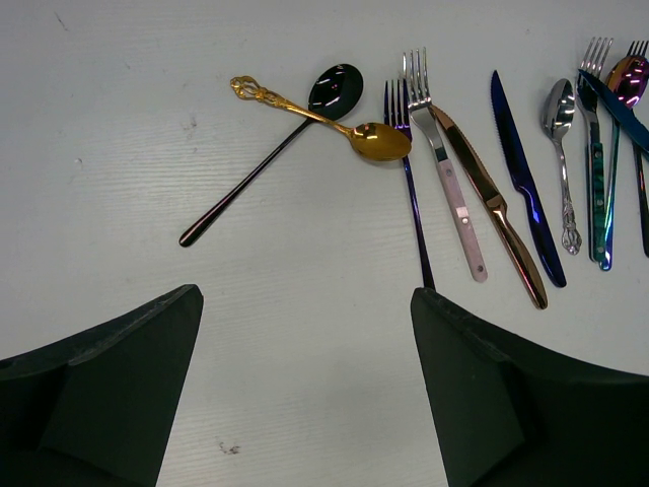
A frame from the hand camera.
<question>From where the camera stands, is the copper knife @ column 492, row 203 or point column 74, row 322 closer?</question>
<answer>point column 74, row 322</answer>
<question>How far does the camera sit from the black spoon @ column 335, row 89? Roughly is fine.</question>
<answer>332 millimeters</answer>
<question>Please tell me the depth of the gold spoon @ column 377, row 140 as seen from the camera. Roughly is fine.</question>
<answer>337 millimeters</answer>
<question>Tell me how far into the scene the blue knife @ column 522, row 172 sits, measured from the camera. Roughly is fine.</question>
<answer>370 millimeters</answer>
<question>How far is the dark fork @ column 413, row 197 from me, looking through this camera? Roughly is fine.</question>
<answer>354 millimeters</answer>
